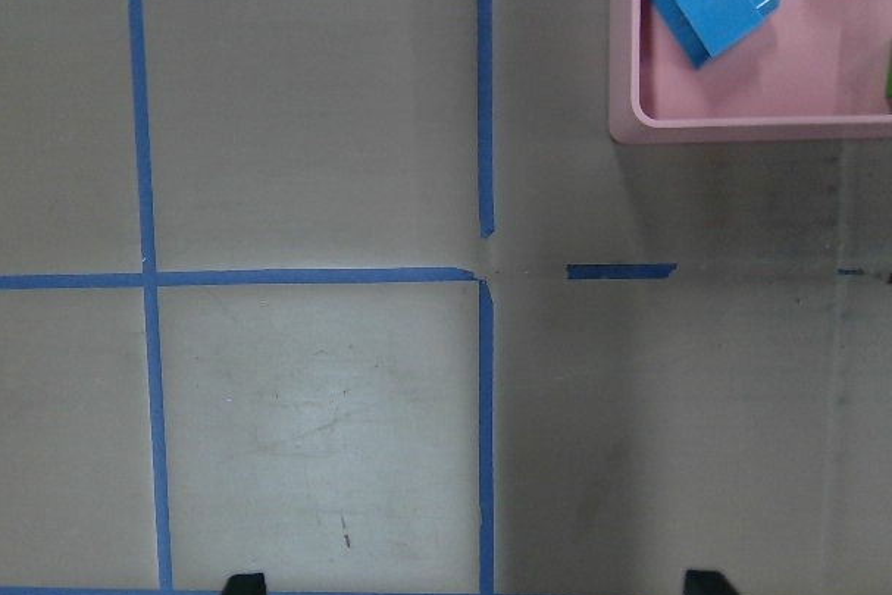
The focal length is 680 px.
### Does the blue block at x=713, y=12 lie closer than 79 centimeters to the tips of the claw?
yes

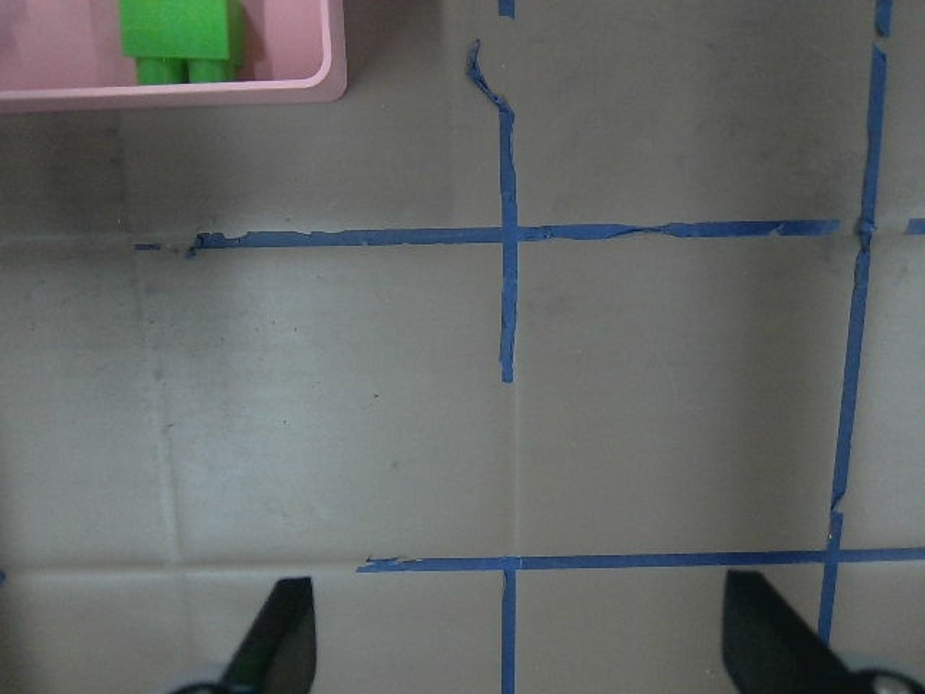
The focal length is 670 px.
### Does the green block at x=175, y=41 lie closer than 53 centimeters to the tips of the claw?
yes

